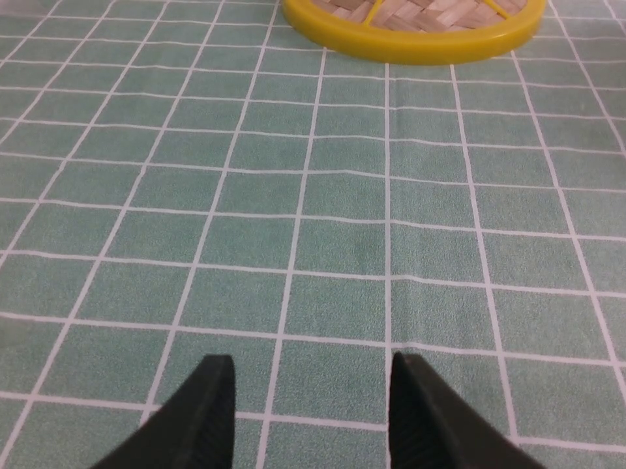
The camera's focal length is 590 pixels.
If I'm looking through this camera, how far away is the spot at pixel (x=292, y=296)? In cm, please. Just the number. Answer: 27.5
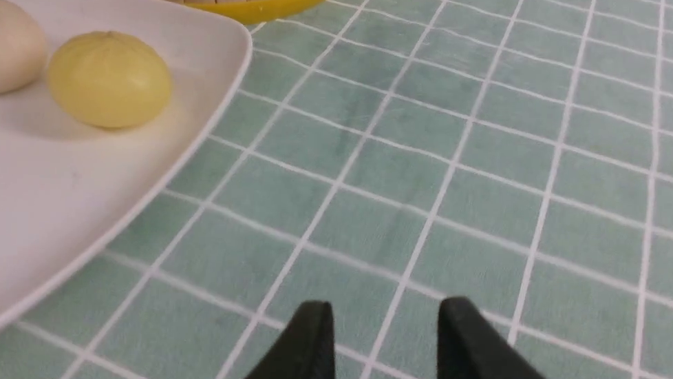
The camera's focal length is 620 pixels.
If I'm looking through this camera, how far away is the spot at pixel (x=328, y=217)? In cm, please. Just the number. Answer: 28.7
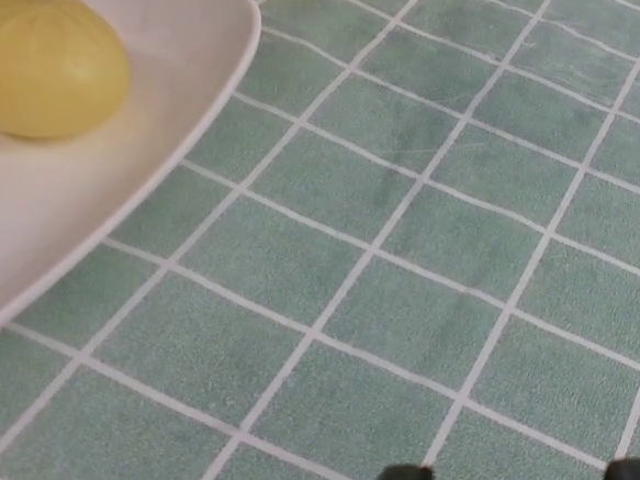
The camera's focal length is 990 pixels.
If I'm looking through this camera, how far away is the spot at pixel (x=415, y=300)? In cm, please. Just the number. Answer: 30.8
